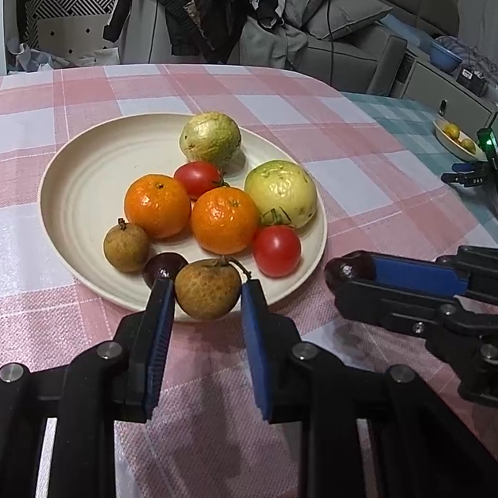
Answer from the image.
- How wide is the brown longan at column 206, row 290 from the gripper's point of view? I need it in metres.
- about 0.024 metres
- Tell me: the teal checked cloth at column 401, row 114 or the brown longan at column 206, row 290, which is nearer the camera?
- the brown longan
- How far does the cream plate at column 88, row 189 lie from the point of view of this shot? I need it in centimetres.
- about 22.5 centimetres
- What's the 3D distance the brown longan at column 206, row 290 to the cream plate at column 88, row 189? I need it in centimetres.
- about 14.8 centimetres
